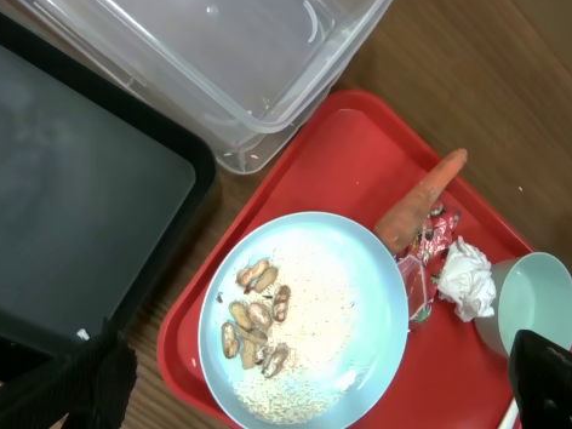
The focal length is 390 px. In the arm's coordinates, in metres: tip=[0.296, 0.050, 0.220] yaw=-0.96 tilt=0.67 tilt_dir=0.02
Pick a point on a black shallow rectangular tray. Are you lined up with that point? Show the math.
Black shallow rectangular tray: at (43, 199)
Spot straight below the gripper: (203, 280)
Offset right in the image ≈ -0.107 m
Offset up in the image ≈ 0.057 m
Image right, in the arm's axes = (cos(yaw), sin(yaw)) = (cos(-0.96), sin(-0.96)) = (0.574, -0.819)
Image up, in the arm's axes = (-sin(yaw), cos(yaw)) = (0.819, 0.574)
Move = offset right · image right + offset up · image up = -0.107 · (0.574, -0.819) + 0.057 · (0.819, 0.574) = (-0.015, 0.120) m
New position = tip + move = (0.296, 0.050) + (-0.015, 0.120) = (0.281, 0.170) m
Distance to move = √((-0.015)² + 0.120²) = 0.121 m
Lined up (within 0.02 m)? 0.121 ≥ 0.02, so no
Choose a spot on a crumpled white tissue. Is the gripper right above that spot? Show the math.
Crumpled white tissue: at (467, 278)
Spot straight below the gripper: (203, 280)
Offset right in the image ≈ 0.237 m
Offset up in the image ≈ -0.003 m
Image right, in the arm's axes = (cos(yaw), sin(yaw)) = (cos(-0.96), sin(-0.96)) = (0.574, -0.819)
Image up, in the arm's axes = (-sin(yaw), cos(yaw)) = (0.819, 0.574)
Move = offset right · image right + offset up · image up = 0.237 · (0.574, -0.819) + (-0.003) · (0.819, 0.574) = (0.134, -0.196) m
New position = tip + move = (0.296, 0.050) + (0.134, -0.196) = (0.430, -0.146) m
Distance to move = √(0.134² + (-0.196)²) = 0.237 m
Lined up (within 0.02 m)? 0.237 ≥ 0.02, so no
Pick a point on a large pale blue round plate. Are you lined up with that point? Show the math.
Large pale blue round plate: at (333, 247)
Spot straight below the gripper: (203, 280)
Offset right in the image ≈ 0.110 m
Offset up in the image ≈ 0.025 m
Image right, in the arm's axes = (cos(yaw), sin(yaw)) = (cos(-0.96), sin(-0.96)) = (0.574, -0.819)
Image up, in the arm's axes = (-sin(yaw), cos(yaw)) = (0.819, 0.574)
Move = offset right · image right + offset up · image up = 0.110 · (0.574, -0.819) + 0.025 · (0.819, 0.574) = (0.084, -0.076) m
New position = tip + move = (0.296, 0.050) + (0.084, -0.076) = (0.380, -0.026) m
Distance to move = √(0.084² + (-0.076)²) = 0.113 m
Lined up (within 0.02 m)? 0.113 ≥ 0.02, so no
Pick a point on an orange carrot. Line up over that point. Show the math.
Orange carrot: at (418, 209)
Spot straight below the gripper: (203, 280)
Offset right in the image ≈ 0.184 m
Offset up in the image ≈ 0.060 m
Image right, in the arm's axes = (cos(yaw), sin(yaw)) = (cos(-0.96), sin(-0.96)) = (0.574, -0.819)
Image up, in the arm's axes = (-sin(yaw), cos(yaw)) = (0.819, 0.574)
Move = offset right · image right + offset up · image up = 0.184 · (0.574, -0.819) + 0.060 · (0.819, 0.574) = (0.155, -0.116) m
New position = tip + move = (0.296, 0.050) + (0.155, -0.116) = (0.451, -0.066) m
Distance to move = √(0.155² + (-0.116)²) = 0.194 m
Lined up to begin with (within 0.02 m)? 0.194 ≥ 0.02, so no
